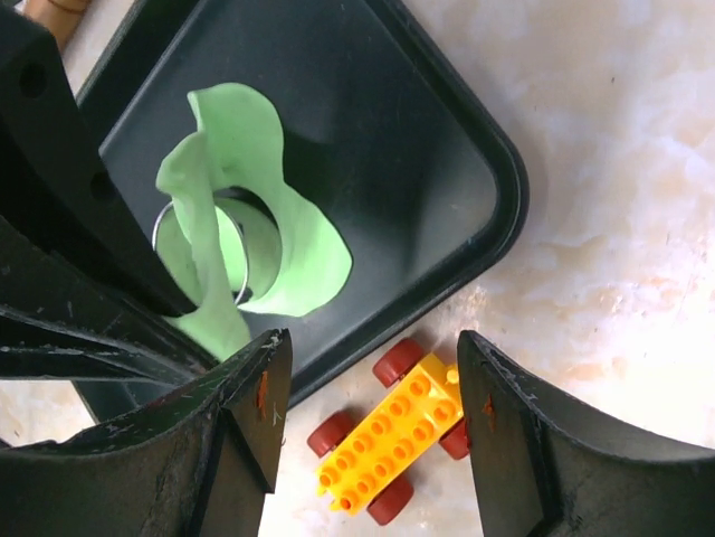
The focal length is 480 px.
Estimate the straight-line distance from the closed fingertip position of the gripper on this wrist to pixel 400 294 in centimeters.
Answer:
11.0

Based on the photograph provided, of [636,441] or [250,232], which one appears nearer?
[636,441]

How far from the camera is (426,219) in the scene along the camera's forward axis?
0.804 feet

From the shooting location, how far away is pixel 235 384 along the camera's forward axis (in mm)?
99

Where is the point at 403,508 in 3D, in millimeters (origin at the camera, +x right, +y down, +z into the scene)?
(27, 138, 275)

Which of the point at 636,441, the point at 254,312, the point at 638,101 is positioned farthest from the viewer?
the point at 254,312

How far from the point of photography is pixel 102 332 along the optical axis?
132 millimetres

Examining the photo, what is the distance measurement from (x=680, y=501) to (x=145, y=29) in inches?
13.40

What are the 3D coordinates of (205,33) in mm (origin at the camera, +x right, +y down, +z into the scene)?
(-91, -141, 295)

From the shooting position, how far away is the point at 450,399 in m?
0.222

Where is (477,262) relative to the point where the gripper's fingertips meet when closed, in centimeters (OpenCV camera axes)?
(4.9, -2.4, 6.4)

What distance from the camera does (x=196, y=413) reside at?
0.276 ft

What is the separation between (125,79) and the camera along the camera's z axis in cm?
31.9

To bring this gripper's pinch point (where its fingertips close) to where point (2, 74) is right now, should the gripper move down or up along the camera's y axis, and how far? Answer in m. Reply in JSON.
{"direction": "up", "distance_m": 0.060}

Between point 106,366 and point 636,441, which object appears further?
point 106,366

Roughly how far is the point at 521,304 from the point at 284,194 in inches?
5.74

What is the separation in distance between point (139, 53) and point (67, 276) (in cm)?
23.6

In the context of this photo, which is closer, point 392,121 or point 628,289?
point 628,289

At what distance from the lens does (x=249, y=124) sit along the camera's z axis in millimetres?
288

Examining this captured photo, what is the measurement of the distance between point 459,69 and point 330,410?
202mm

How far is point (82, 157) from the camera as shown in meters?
0.125

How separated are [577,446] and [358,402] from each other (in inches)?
8.91

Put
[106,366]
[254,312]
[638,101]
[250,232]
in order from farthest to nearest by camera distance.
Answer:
[254,312] > [250,232] > [638,101] > [106,366]

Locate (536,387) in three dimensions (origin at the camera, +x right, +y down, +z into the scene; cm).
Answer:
(3.6, 2.4, 9.6)

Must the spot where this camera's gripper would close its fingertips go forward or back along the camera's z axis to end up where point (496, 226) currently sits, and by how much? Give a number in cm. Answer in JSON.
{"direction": "forward", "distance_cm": 7.7}

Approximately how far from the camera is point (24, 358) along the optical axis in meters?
0.156

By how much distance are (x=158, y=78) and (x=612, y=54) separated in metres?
0.267
